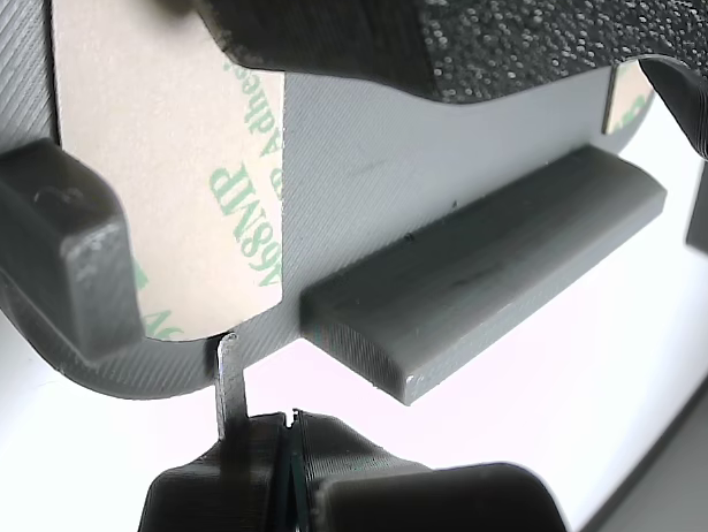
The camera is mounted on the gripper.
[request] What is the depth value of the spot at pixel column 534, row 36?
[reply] 62 mm.
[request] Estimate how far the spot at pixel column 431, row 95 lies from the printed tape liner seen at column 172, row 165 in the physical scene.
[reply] 34 mm.
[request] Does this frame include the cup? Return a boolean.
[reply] False
